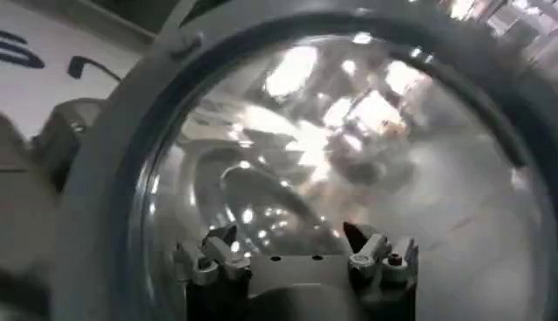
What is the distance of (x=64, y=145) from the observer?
0.465 metres

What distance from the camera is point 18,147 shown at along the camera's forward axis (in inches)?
13.62

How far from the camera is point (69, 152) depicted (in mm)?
463

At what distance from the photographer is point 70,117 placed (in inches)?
19.18

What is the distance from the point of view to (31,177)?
13.00 inches
